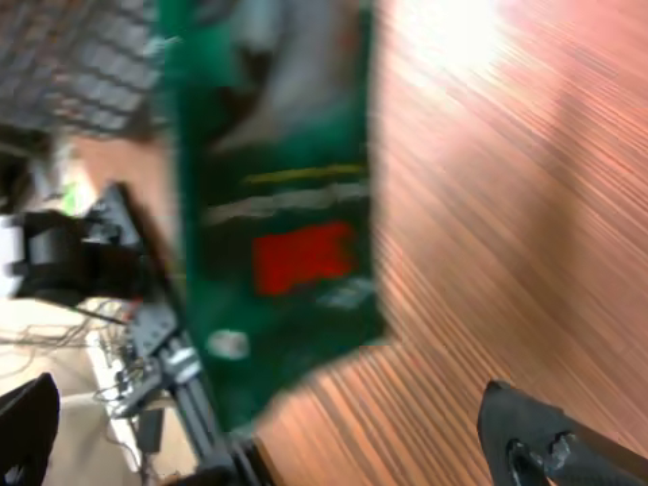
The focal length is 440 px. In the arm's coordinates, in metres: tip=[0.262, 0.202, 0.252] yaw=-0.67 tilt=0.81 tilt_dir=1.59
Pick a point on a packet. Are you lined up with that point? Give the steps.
Packet: pixel (247, 150)
Spot straight below the gripper: (478, 342)
Offset right in the image ≈ -0.064 m
Offset up in the image ≈ 0.096 m
Image right, in the arm's axes = (cos(yaw), sin(yaw)) = (cos(-0.67), sin(-0.67)) = (0.784, -0.621)
Image up, in the arm's axes = (-sin(yaw), cos(yaw)) = (0.621, 0.784)
Move = offset right × image right + offset up × image up = -0.064 × (0.784, -0.621) + 0.096 × (0.621, 0.784) = (0.009, 0.115) m
New position = tip + move = (0.262, 0.202) + (0.009, 0.115) = (0.271, 0.317) m
Length of the move = √(0.009² + 0.115²) = 0.115 m
Lined up (within 0.02 m)? 0.115 ≥ 0.02, so no
